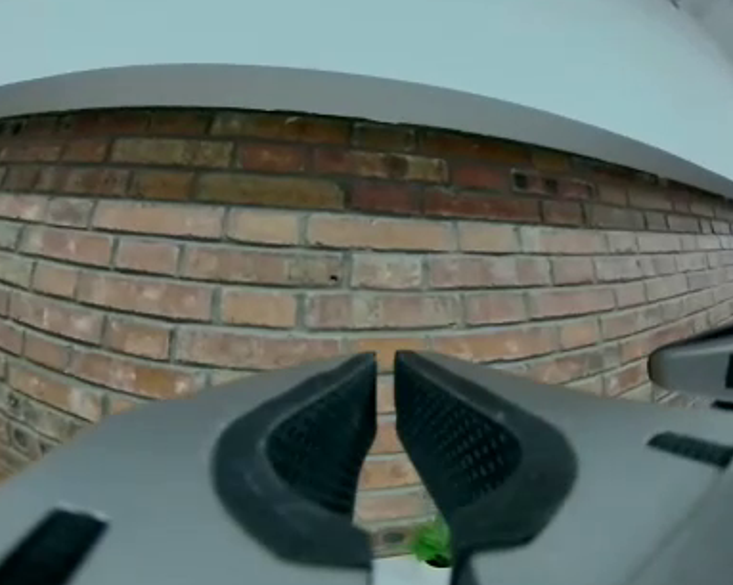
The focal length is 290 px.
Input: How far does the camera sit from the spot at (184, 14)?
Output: 23.5 centimeters
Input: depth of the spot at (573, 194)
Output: 47.7 centimeters
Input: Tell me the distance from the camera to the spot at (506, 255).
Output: 44.9 centimeters
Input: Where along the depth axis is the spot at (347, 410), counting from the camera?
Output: 10.1 centimeters
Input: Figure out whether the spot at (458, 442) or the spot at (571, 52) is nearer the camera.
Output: The spot at (458, 442)
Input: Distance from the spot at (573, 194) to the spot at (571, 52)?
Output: 28.3 centimeters
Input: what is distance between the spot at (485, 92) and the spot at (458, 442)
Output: 39.6 centimeters
